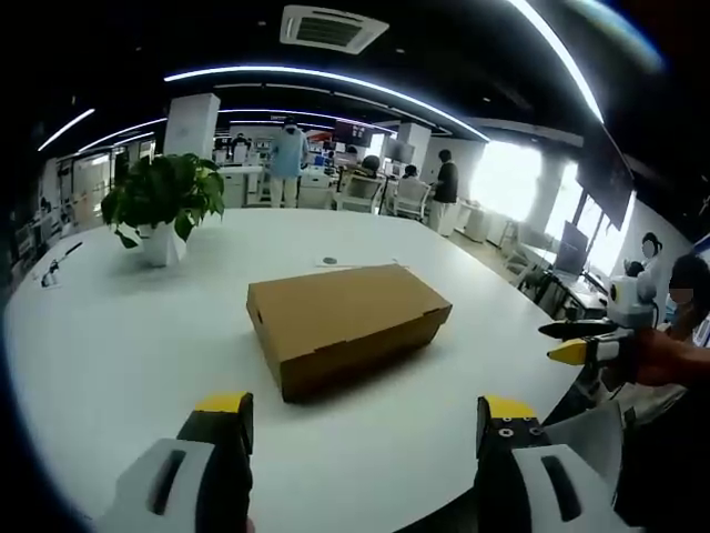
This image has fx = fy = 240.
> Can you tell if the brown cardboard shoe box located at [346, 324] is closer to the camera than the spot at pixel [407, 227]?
yep
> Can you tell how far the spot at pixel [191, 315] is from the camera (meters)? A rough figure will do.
0.35 m
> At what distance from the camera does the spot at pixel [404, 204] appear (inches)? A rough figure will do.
127 in
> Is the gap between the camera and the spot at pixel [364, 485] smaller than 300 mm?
yep
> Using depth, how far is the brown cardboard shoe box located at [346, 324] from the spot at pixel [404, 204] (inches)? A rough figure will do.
128 in
